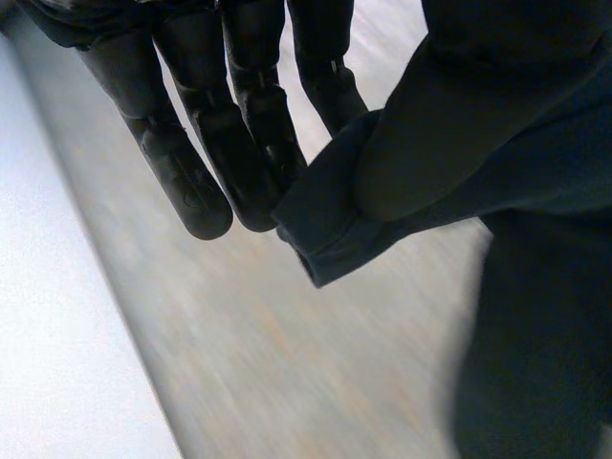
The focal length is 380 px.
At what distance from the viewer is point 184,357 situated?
2.068ft

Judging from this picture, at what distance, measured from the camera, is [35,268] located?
62.7cm

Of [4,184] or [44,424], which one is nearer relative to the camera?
[44,424]

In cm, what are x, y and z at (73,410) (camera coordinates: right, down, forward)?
(-32.6, 24.8, 51.8)

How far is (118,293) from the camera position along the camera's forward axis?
28.05 inches

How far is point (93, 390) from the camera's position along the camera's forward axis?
0.557 meters

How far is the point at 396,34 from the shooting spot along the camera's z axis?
62.8 centimetres

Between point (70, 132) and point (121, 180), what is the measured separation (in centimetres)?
23.2

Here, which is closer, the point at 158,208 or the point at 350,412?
the point at 350,412

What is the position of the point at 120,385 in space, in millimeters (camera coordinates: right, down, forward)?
(-297, 245, 596)

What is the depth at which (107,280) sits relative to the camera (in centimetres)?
72.6

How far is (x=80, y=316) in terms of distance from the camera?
628mm

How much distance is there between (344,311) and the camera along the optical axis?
1.878 ft

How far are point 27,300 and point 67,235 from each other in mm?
183

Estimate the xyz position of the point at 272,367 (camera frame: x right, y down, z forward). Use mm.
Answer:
(-54, 209, 579)

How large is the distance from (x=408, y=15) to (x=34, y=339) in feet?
2.547

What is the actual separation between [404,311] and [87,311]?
53.2 centimetres

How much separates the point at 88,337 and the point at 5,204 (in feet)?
0.962

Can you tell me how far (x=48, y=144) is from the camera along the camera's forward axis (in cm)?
85.7

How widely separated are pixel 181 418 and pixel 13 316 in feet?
0.962
